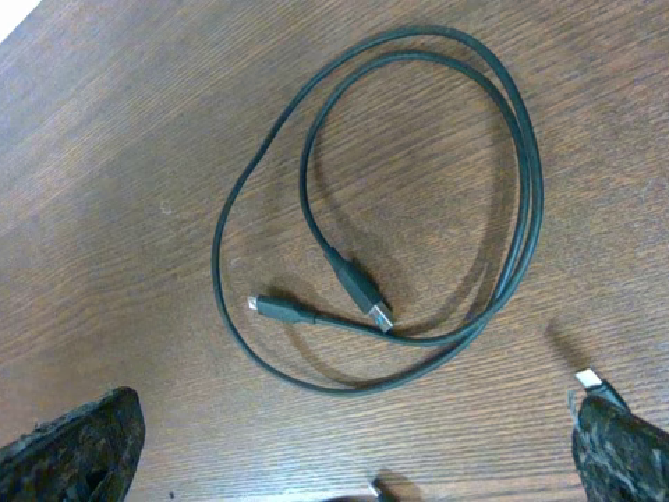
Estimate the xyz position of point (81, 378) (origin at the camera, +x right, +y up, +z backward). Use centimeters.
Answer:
(-18.9, -9.6, -34.9)

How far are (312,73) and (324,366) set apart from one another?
0.158 meters

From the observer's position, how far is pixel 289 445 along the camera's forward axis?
25.7cm

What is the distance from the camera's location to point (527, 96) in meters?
0.191

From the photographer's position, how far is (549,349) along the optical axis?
0.189 m

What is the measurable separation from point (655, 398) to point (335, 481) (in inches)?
6.28

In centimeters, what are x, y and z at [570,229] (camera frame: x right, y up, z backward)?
(9.9, 0.9, -18.4)

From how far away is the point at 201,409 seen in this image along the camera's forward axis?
0.948 ft

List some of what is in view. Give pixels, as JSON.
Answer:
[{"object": "coiled cable", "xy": [364, 292]}]

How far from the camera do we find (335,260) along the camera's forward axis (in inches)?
9.18

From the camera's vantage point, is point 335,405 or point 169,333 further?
point 169,333

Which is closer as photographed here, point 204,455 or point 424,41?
point 424,41

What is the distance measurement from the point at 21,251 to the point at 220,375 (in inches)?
8.96

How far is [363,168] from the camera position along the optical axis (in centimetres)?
23.1

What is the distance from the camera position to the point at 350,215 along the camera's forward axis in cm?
23.5

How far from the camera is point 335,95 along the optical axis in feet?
0.775

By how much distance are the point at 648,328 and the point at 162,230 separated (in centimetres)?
27.5

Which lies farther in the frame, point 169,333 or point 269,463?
point 169,333
